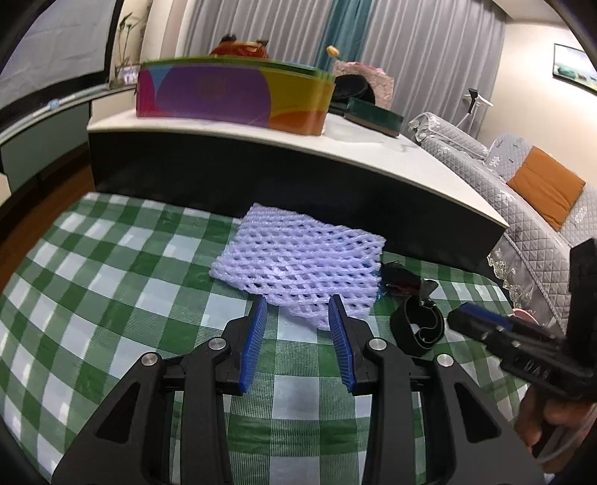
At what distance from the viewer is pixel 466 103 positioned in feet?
4.721

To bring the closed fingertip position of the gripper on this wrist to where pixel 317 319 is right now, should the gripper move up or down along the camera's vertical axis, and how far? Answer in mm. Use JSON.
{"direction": "down", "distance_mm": 22}

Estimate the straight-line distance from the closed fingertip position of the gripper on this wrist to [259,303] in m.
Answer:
0.031

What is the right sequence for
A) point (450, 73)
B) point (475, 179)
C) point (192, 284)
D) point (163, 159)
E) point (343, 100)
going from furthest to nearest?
point (450, 73) > point (475, 179) > point (343, 100) > point (163, 159) > point (192, 284)

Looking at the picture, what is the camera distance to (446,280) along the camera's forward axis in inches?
10.24

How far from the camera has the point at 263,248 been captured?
19.6cm

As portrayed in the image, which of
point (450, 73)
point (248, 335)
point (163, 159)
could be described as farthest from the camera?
point (450, 73)

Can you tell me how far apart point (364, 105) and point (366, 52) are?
1.674 m

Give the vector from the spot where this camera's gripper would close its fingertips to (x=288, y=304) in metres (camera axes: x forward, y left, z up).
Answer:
(0.038, 0.007, -0.011)

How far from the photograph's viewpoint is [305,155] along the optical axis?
0.651ft

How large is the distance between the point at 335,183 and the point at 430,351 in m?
0.187

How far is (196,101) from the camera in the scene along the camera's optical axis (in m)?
0.196

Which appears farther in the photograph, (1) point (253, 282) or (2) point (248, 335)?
(1) point (253, 282)

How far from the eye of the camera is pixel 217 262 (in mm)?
188

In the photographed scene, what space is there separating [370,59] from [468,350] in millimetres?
2127

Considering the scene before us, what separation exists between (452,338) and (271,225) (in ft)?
0.731

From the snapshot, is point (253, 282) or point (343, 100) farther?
point (343, 100)

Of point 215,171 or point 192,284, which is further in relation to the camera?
point 215,171

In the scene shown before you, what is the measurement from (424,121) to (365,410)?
176.9cm

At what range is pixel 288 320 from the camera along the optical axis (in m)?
0.174

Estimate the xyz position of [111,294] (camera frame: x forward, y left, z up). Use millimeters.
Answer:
(141, 157, -42)

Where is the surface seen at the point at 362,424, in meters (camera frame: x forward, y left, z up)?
(0.117, -0.044, -0.125)

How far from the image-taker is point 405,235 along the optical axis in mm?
247

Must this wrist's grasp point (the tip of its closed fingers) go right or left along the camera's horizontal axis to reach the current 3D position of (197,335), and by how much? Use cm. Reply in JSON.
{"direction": "left", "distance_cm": 7.2}

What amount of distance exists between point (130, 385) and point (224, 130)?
210mm

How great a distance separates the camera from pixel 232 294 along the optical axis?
18.0cm

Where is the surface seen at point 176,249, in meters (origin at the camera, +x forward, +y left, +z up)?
(0.198, 0.117, -0.006)
